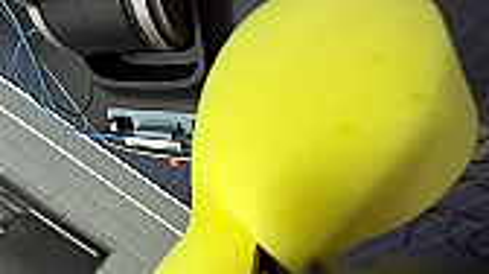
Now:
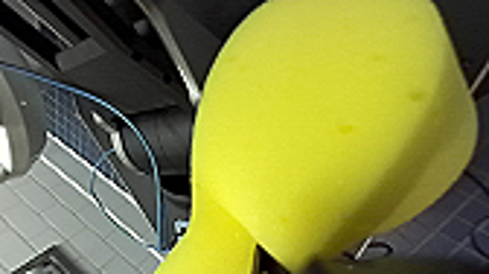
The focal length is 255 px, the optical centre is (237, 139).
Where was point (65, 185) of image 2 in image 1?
out of view
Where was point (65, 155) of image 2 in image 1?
out of view
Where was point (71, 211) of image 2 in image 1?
out of view
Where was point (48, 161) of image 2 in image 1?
out of view
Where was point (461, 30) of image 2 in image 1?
out of view
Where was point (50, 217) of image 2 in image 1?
out of view
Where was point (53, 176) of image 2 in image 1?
out of view
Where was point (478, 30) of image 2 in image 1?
out of view
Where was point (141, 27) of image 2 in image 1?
out of view
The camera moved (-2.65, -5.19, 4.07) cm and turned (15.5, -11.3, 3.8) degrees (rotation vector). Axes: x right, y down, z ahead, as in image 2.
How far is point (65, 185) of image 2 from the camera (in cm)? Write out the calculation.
Same point in image 1: out of view, so can't triangulate
Estimated depth ≈ 100.0 cm
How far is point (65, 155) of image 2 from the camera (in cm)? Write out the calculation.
Same point in image 1: out of view, so can't triangulate
Estimated depth ≈ 110.9 cm
